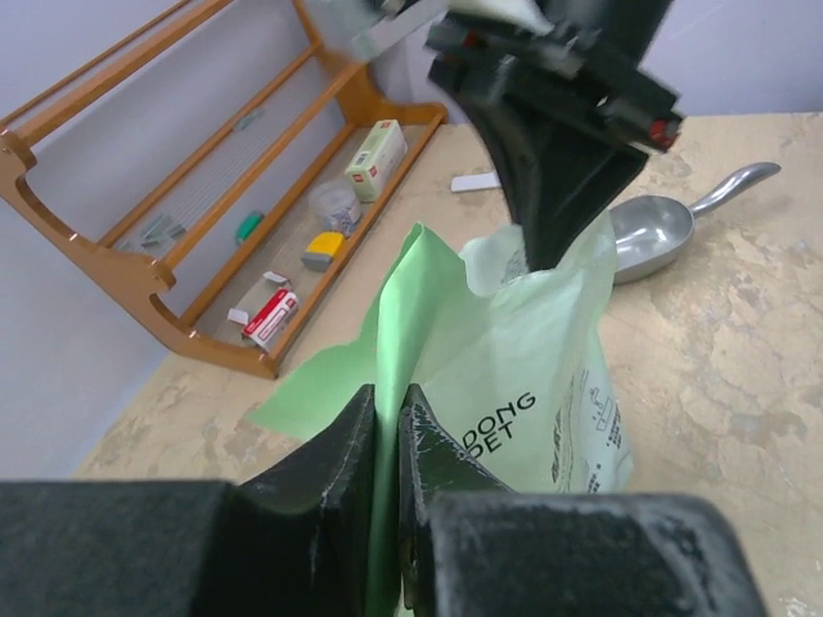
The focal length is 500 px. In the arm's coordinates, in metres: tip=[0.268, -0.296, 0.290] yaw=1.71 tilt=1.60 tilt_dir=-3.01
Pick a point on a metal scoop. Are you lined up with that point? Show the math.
Metal scoop: pixel (652, 224)
Spot straight below the gripper: (536, 615)
Gap right in the picture ≈ 0.175 m
Gap up in the picture ≈ 0.323 m
Picture right, in the arm's axes = (cos(yaw), sin(yaw)) = (cos(1.71), sin(1.71)) = (-0.139, 0.990)
Picture up, in the arm's axes = (-sin(yaw), cos(yaw)) = (-0.990, -0.139)
Move = gap right × picture right + gap up × picture up = 0.175 × (-0.139, 0.990) + 0.323 × (-0.990, -0.139) = (-0.344, 0.128) m
New position = tip + move = (0.268, -0.296) + (-0.344, 0.128) = (-0.076, -0.168) m
Length of the move = √((-0.344)² + 0.128²) = 0.367 m
Lined up (within 0.02 m)? 0.367 ≥ 0.02, so no
